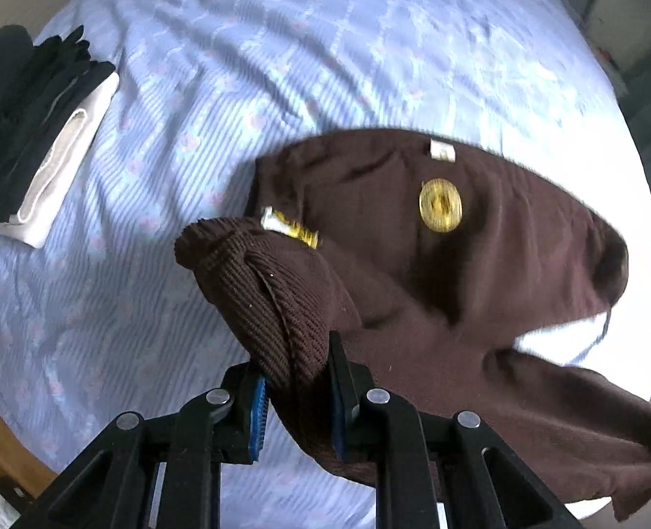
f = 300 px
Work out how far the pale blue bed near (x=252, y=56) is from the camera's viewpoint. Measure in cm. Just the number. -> 27.3
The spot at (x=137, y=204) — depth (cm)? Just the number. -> 23.8
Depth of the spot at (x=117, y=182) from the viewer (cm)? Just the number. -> 23.8
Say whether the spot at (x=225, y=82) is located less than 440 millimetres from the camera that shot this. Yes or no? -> Yes.
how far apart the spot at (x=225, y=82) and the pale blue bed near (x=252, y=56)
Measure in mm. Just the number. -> 47
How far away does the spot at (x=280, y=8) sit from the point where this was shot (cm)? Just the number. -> 29.2
